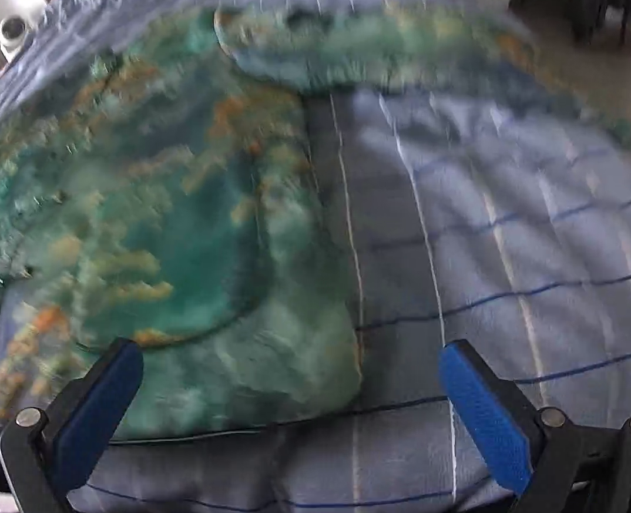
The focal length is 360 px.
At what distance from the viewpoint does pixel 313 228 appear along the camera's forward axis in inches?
8.17

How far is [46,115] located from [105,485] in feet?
1.75

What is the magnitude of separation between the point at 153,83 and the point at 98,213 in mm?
203

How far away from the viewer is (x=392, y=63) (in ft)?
0.97

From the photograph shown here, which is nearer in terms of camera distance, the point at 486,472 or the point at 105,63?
the point at 486,472

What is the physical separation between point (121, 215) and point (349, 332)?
0.617 ft

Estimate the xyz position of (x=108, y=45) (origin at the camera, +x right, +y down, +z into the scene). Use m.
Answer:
(-0.447, -0.456, 0.593)

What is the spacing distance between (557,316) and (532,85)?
20.3 centimetres

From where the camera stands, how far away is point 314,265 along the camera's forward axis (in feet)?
0.63

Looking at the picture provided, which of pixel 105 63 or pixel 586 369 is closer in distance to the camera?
pixel 586 369

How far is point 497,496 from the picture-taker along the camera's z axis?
131 millimetres

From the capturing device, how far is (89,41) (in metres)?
0.68

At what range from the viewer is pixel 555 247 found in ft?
0.62

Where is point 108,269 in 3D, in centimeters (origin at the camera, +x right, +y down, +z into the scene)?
(-13.8, 1.1, 21.4)

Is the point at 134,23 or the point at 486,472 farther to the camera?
the point at 134,23

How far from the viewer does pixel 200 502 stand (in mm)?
170

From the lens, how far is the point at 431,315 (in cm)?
19.5

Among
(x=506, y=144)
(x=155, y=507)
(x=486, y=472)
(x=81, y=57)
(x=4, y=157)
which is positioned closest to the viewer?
(x=486, y=472)

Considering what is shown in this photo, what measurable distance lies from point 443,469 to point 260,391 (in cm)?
9.8

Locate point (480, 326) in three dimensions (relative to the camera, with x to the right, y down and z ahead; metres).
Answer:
(0.090, 0.039, 0.181)

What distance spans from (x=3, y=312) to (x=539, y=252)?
417 mm

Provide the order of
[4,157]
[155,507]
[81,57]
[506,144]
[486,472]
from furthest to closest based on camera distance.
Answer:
1. [81,57]
2. [4,157]
3. [506,144]
4. [155,507]
5. [486,472]

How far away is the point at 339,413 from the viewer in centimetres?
17.6
